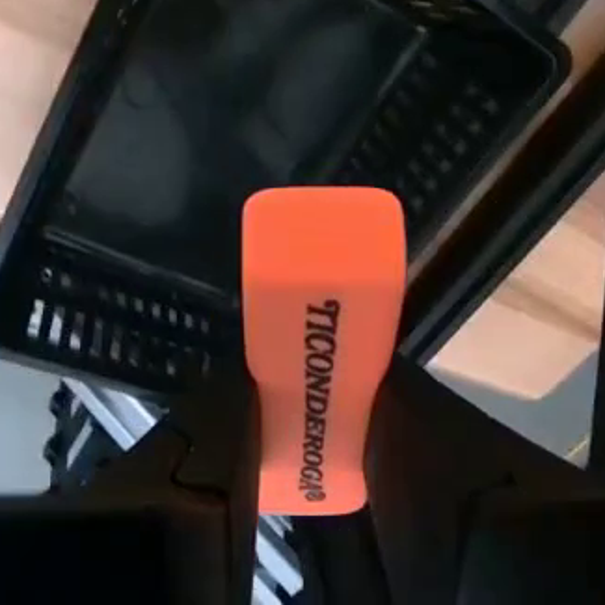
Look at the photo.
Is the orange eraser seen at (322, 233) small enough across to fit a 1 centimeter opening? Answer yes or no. No
